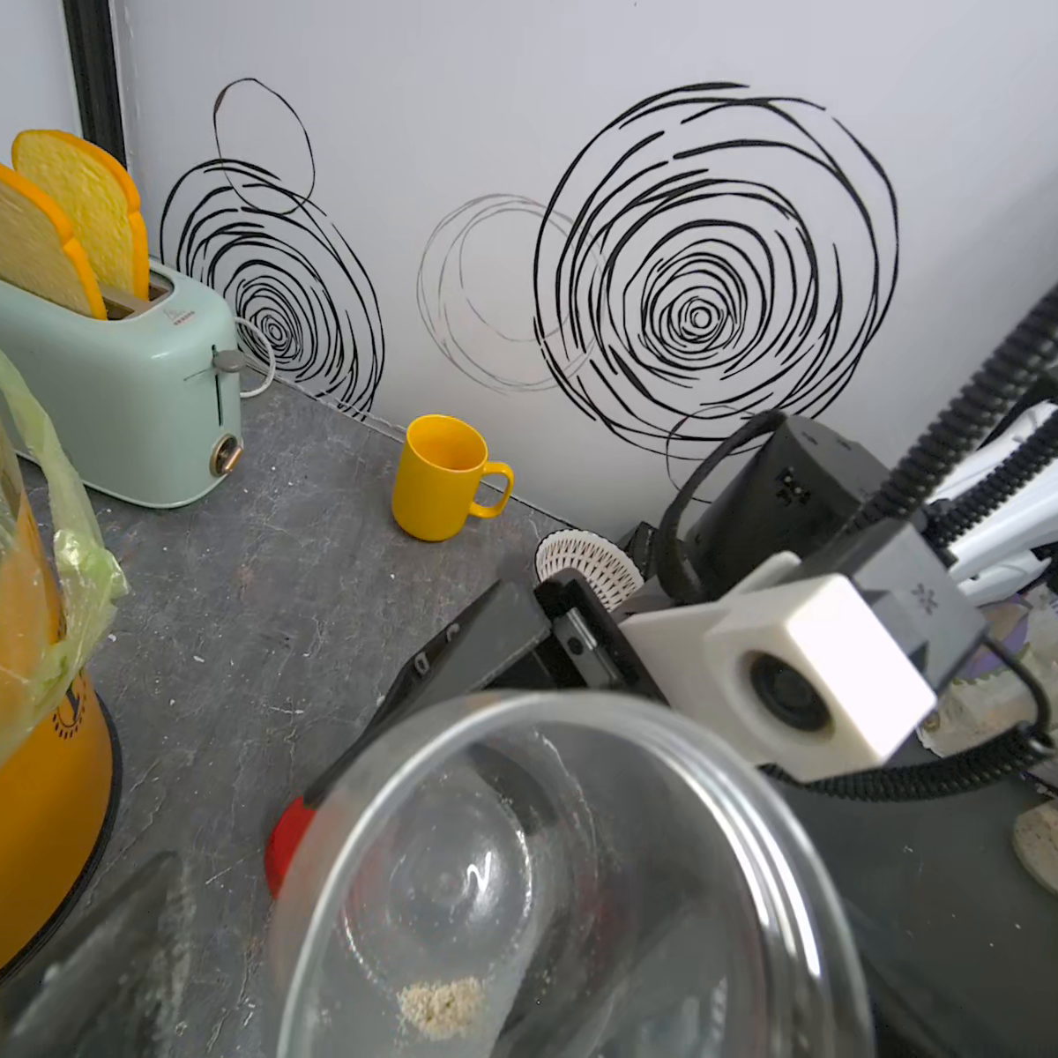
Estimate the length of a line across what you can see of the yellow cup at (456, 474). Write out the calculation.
Actual span: about 11.2 cm
Endpoints: (442, 539), (467, 424)
Span in the image = sqrt((467 - 442)^2 + (539 - 424)^2) = 118 px
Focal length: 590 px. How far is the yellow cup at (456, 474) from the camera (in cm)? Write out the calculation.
Depth = focal length * actual span / span in the image = 590 * 11.2 / 118 = 56.0 cm
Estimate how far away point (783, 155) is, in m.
0.484
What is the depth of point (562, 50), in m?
0.491
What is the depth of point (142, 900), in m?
0.082
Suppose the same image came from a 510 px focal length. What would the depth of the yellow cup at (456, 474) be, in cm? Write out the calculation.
Depth = focal length * actual span / span in the image = 510 * 11.2 / 118 = 48.4 cm
